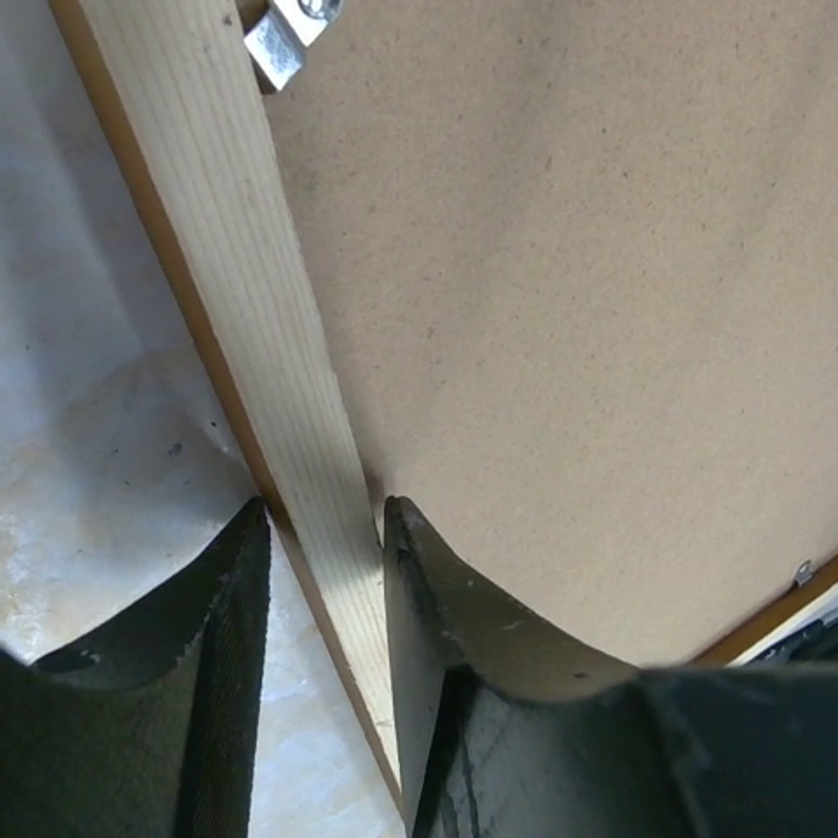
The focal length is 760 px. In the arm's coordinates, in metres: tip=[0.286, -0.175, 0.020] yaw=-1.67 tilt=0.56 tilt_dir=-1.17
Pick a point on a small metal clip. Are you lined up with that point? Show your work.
Small metal clip: pixel (266, 39)
Spot straight below the gripper: (318, 506)
Gap right in the picture ≈ -0.008 m
Gap up in the picture ≈ 0.086 m
Picture right, in the arm's axes = (cos(yaw), sin(yaw)) = (cos(-1.67), sin(-1.67)) = (-0.099, -0.995)
Picture up, in the arm's axes = (-sin(yaw), cos(yaw)) = (0.995, -0.099)
Move = gap right × picture right + gap up × picture up = -0.008 × (-0.099, -0.995) + 0.086 × (0.995, -0.099) = (0.086, -0.001) m
Goal = tip + move = (0.286, -0.175) + (0.086, -0.001) = (0.372, -0.176) m
Distance to move = √(0.086² + (-0.001)²) = 0.086 m
Lined up (within 0.02 m)? 0.086 ≥ 0.02, so no
